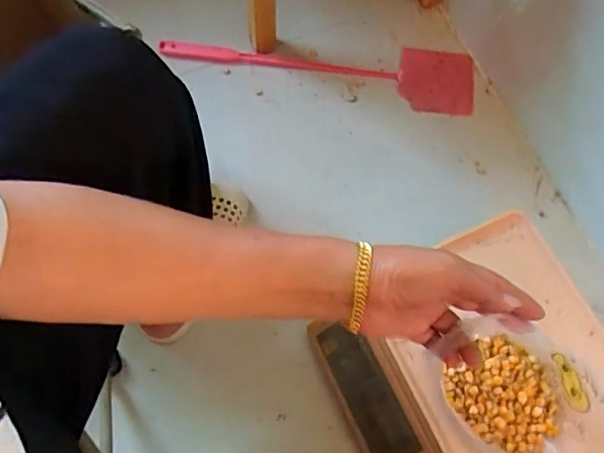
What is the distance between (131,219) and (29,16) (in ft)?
1.500

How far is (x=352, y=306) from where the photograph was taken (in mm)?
338

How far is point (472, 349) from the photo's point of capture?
381mm

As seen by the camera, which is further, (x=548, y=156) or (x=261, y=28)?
(x=261, y=28)

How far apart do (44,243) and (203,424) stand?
0.456 m

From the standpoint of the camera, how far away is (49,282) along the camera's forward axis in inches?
11.37

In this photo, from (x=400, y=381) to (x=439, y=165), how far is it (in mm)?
369

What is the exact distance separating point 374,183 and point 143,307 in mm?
543

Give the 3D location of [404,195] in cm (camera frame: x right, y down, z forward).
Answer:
(16.3, -4.8, 79.1)

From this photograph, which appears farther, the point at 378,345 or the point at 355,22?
the point at 355,22

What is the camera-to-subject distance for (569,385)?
1.536 ft

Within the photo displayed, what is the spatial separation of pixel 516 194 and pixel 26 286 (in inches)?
27.00

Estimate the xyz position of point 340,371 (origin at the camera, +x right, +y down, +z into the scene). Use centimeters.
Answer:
(5.0, 18.8, 65.5)

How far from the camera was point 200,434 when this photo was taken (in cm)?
66.1

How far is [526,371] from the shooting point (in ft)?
1.784

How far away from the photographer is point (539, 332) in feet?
1.858

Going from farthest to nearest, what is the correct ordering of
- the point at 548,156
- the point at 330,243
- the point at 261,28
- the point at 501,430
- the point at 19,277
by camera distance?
the point at 261,28
the point at 548,156
the point at 501,430
the point at 330,243
the point at 19,277

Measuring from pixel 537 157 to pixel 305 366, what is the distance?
489 millimetres

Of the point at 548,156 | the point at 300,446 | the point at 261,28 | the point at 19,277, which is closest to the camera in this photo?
the point at 19,277

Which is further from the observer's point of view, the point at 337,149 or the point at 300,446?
the point at 337,149

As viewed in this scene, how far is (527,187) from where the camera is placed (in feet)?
2.518

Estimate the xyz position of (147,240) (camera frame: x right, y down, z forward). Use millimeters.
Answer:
(-89, 8, 297)

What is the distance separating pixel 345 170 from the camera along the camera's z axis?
80.5 cm
